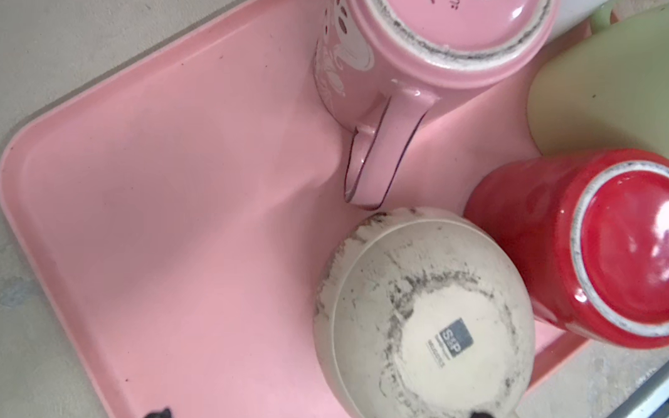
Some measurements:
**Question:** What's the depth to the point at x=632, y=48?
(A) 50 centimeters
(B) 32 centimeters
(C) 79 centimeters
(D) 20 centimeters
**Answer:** D

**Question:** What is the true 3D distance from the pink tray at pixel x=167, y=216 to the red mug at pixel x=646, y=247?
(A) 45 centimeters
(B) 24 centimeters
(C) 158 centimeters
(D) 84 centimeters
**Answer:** B

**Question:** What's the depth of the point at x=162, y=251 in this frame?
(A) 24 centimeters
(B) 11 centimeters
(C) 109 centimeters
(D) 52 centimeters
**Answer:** A

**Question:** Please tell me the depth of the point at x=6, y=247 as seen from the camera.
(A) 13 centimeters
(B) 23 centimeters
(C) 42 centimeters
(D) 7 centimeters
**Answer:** B

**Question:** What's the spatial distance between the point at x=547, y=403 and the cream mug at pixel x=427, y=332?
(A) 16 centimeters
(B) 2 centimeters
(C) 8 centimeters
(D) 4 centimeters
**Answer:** A

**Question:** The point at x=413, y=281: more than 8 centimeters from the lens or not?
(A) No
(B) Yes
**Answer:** B

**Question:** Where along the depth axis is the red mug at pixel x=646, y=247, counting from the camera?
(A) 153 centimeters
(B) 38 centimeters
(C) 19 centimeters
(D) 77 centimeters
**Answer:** C

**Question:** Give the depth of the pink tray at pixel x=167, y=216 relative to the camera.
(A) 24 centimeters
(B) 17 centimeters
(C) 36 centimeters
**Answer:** A

